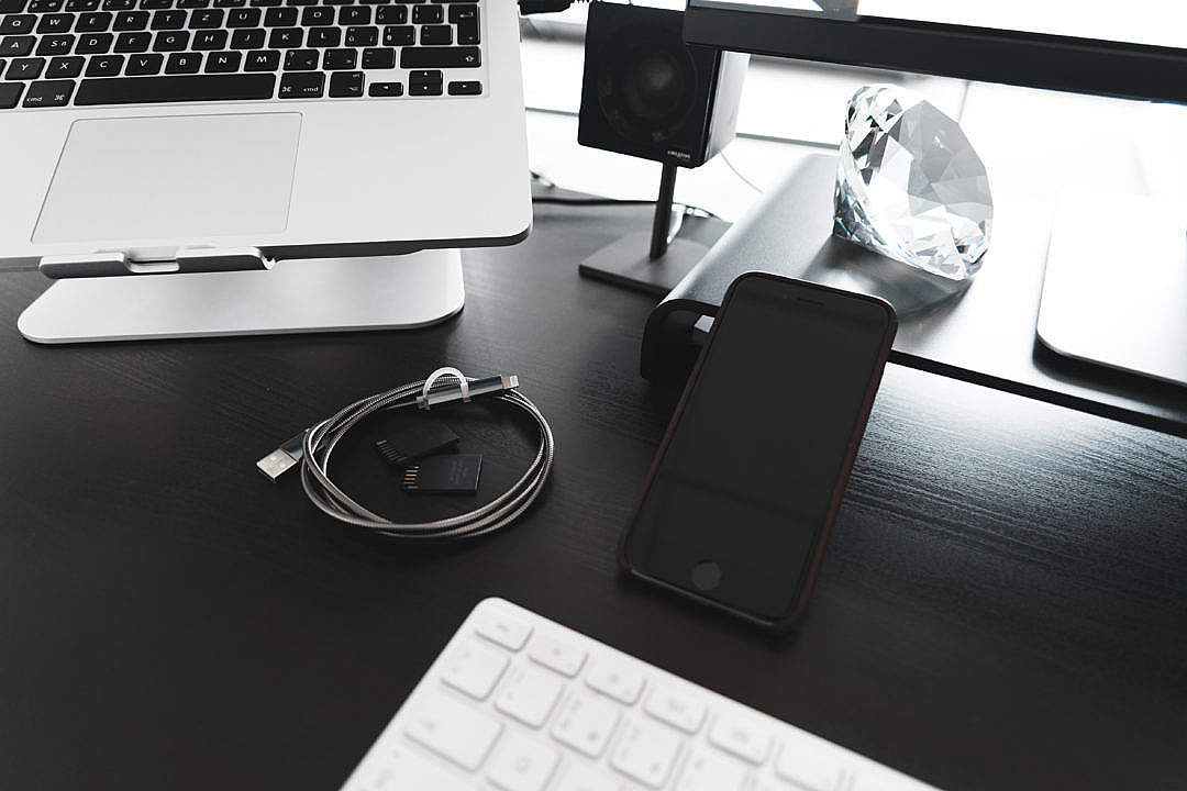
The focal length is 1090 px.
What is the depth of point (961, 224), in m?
0.49
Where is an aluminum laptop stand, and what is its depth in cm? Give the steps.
Position in the image: (250, 300)
Edges: (21, 314), (463, 286)
Span in pixels = √((463 − 21)² + (314 − 286)²) = 443 px
Physical span ≈ 21.7 cm
Distance = focal length × physical span ÷ span in pixels = 1090 × 21.7 ÷ 443 = 53.4 cm
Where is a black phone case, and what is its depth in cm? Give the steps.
Position in the image: (839, 486)
Edges: (710, 606), (839, 289)
Span in pixels = √((839 − 710)² + (606 − 289)²) = 342 px
Physical span ≈ 12.3 cm
Distance = focal length × physical span ÷ span in pixels = 1090 × 12.3 ÷ 342 = 39.2 cm
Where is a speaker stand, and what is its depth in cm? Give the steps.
Position in the image: (657, 255)
Edges: (614, 285), (683, 212)
Span in pixels = √((683 − 614)² + (285 − 212)²) = 100 px
Physical span ≈ 5.3 cm
Distance = focal length × physical span ÷ span in pixels = 1090 × 5.3 ÷ 100 = 57.8 cm
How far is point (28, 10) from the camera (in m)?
0.54
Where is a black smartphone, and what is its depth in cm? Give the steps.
Position in the image: (761, 447)
Edges: (700, 600), (825, 287)
Span in pixels = √((825 − 700)² + (600 − 287)²) = 337 px
Physical span ≈ 12.7 cm
Distance = focal length × physical span ÷ span in pixels = 1090 × 12.7 ÷ 337 = 41.1 cm
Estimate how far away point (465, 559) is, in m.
0.42
